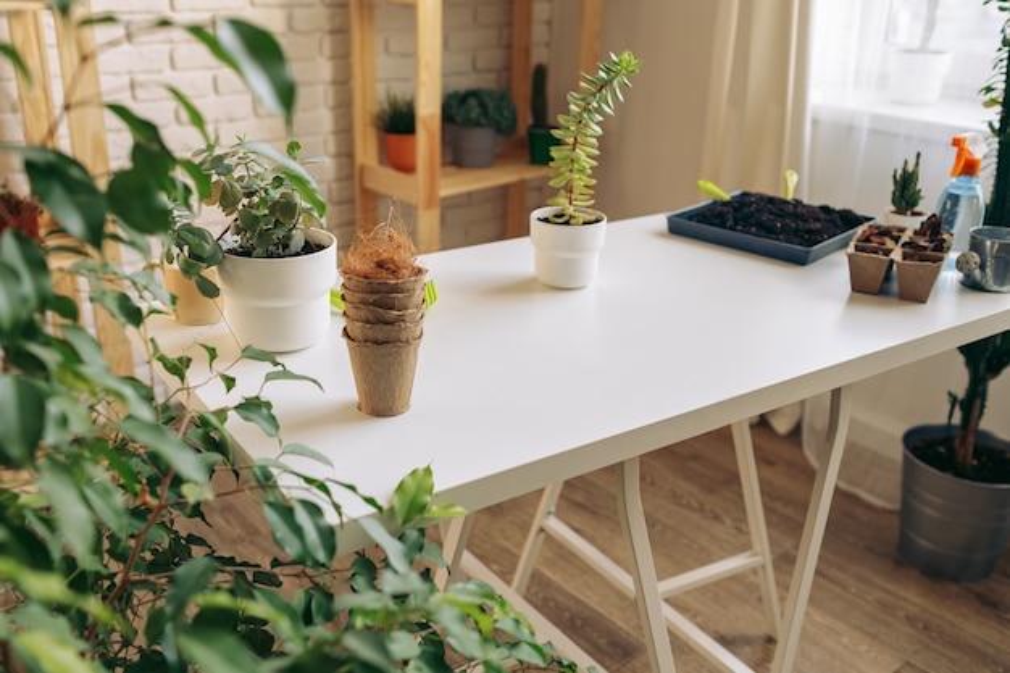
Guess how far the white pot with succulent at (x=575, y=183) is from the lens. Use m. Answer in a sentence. The distance between the lens and the white pot with succulent at (x=575, y=183) is 2.12 m.
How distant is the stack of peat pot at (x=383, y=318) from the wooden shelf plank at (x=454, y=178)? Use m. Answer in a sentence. Taking depth into account, the wooden shelf plank at (x=454, y=178) and the stack of peat pot at (x=383, y=318) are 1.73 m apart.
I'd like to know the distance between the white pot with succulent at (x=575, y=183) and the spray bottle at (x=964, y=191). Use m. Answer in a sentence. Measured point to point, the white pot with succulent at (x=575, y=183) and the spray bottle at (x=964, y=191) are 0.66 m apart.
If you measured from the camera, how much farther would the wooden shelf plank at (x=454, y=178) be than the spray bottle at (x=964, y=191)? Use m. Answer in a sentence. Along the depth axis, the wooden shelf plank at (x=454, y=178) lies beyond the spray bottle at (x=964, y=191) by 1.08 m.
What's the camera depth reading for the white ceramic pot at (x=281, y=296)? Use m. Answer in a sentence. From where the picture was taken, the white ceramic pot at (x=281, y=296) is about 1.88 m away.
